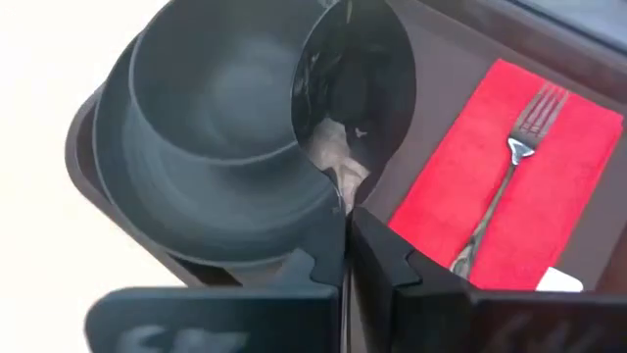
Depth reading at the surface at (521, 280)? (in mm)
Around 226 millimetres.
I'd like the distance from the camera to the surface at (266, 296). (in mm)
Around 34 millimetres.
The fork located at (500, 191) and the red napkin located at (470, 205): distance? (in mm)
Around 27 millimetres.
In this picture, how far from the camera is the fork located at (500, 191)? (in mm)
Around 254 millimetres.
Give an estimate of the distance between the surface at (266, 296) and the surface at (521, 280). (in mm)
Around 254 millimetres.
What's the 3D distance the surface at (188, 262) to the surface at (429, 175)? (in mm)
Around 205 millimetres.
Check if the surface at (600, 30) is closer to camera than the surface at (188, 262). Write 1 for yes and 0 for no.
0
